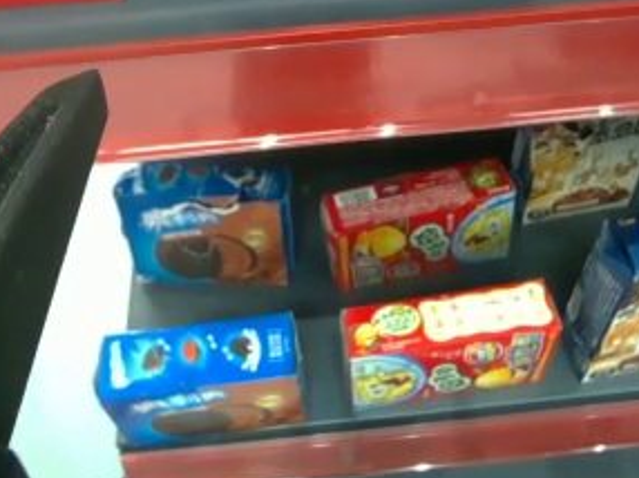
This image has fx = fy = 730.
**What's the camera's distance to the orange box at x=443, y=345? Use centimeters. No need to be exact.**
It's about 47 centimeters away.

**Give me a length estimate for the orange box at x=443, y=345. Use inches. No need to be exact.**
It's about 5 inches long.

